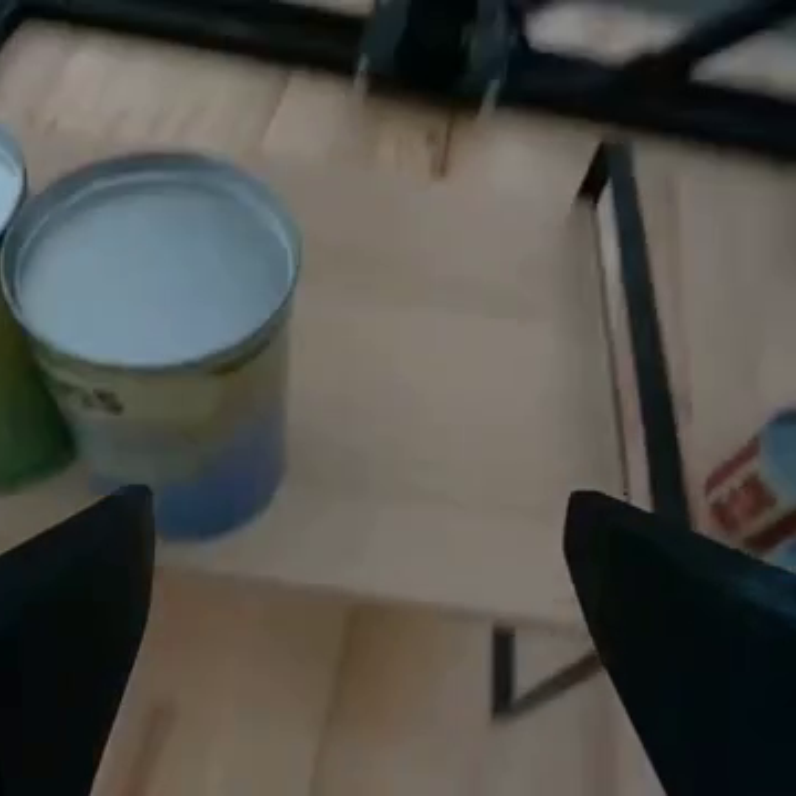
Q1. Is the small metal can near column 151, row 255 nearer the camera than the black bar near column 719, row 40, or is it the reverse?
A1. The small metal can

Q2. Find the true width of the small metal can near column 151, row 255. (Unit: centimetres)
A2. 6.3 centimetres

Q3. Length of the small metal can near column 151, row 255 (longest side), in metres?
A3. 0.109 metres

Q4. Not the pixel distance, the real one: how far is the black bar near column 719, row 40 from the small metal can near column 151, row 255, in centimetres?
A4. 55.0 centimetres

